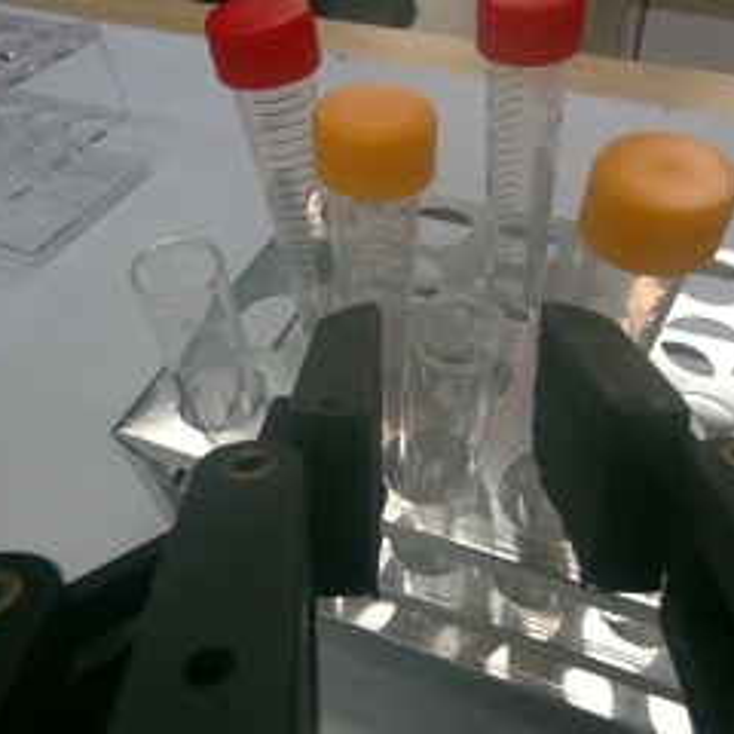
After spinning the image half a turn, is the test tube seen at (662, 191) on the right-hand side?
no
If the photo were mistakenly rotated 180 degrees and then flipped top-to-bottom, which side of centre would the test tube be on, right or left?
left
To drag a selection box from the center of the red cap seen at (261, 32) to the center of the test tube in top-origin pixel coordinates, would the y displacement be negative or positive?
positive
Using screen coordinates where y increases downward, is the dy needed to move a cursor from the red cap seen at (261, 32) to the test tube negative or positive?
positive
